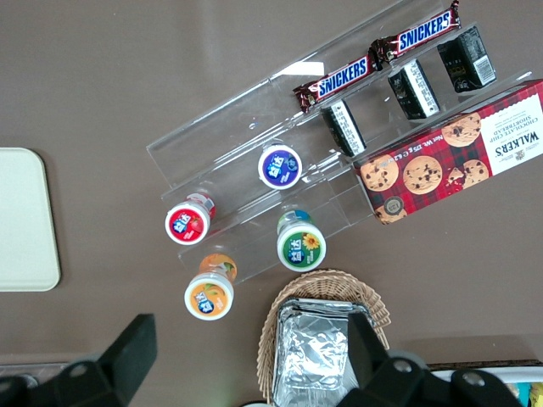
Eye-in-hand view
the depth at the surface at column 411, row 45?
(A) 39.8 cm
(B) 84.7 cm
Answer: (A) 39.8 cm
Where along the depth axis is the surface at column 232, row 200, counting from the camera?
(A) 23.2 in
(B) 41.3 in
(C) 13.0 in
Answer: (A) 23.2 in
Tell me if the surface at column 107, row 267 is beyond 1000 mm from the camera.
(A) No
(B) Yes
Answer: (A) No
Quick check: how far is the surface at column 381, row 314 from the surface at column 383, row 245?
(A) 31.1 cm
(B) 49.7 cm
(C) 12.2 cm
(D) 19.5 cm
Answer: (C) 12.2 cm
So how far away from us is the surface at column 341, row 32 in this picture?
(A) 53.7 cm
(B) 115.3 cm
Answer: (A) 53.7 cm
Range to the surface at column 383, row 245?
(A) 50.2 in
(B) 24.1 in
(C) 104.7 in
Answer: (B) 24.1 in
